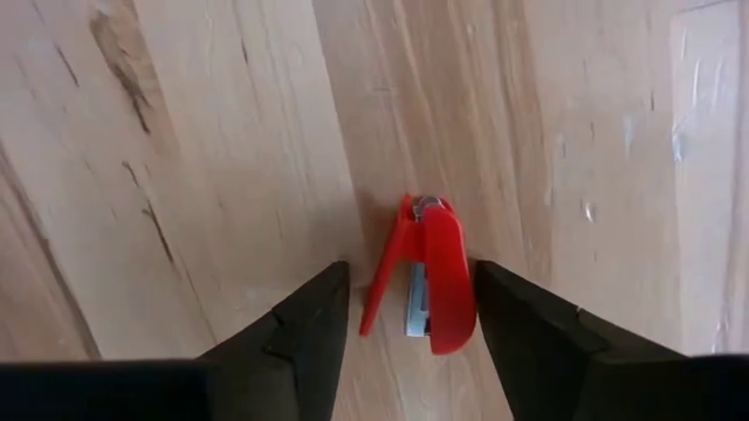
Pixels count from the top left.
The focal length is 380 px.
**Question:** In a straight line, how far is the red stapler at column 427, row 275 from the fingertips?
**Answer:** Approximately 0.011 metres.

